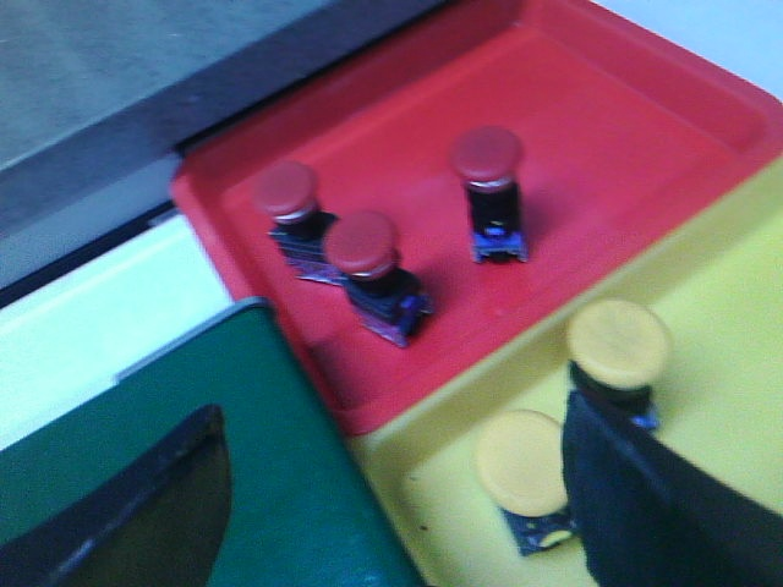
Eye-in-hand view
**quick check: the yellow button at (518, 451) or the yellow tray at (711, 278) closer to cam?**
the yellow button

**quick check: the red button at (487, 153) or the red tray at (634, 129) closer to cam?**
the red button

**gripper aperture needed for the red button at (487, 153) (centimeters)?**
3.5 cm

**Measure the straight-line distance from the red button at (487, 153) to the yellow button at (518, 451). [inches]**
6.0 in

